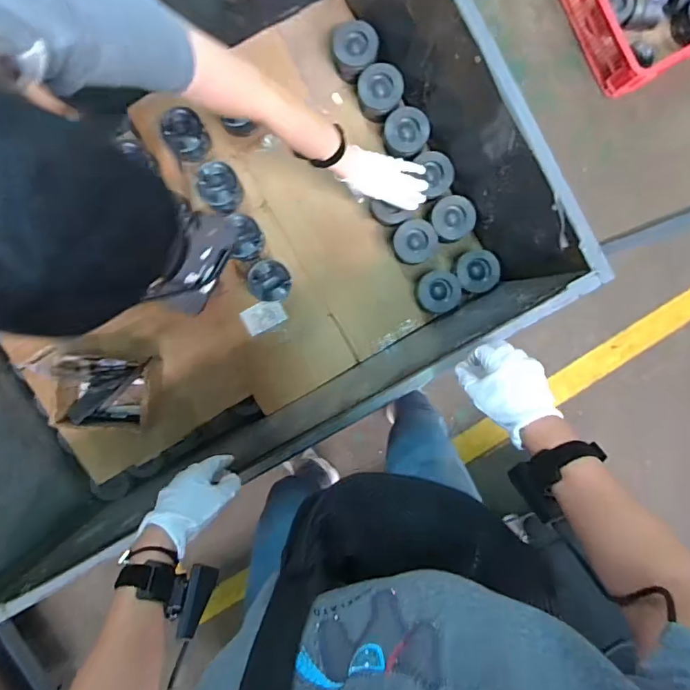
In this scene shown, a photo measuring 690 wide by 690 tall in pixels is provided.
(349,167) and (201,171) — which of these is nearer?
(349,167)

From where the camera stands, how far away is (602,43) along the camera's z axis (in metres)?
1.218

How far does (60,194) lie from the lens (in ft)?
0.990

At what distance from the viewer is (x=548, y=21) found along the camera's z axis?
1.286 metres

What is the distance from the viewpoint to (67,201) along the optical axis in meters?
0.307

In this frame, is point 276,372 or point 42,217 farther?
point 276,372

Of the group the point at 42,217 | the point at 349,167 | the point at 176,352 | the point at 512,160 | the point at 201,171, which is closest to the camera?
the point at 42,217

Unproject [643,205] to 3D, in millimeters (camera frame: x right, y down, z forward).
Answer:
(861, -404, 1401)

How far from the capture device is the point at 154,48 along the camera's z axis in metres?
0.496

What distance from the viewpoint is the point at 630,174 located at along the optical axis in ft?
4.538

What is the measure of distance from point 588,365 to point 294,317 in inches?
33.29

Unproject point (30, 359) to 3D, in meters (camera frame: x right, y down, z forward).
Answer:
(-0.695, 0.032, 1.058)

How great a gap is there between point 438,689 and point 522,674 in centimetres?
4.4

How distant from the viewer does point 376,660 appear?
254mm

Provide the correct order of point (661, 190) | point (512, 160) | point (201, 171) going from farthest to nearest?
point (661, 190)
point (201, 171)
point (512, 160)

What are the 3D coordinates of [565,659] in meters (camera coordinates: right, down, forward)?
(0.114, 0.163, 0.251)

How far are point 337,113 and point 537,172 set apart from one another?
0.538 meters

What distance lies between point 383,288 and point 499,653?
35.47 inches

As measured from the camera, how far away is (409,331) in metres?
1.083

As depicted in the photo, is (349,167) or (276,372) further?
(276,372)

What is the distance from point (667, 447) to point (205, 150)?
155.5cm

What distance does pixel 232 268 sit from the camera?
3.405 feet

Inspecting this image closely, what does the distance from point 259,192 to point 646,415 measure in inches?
51.41
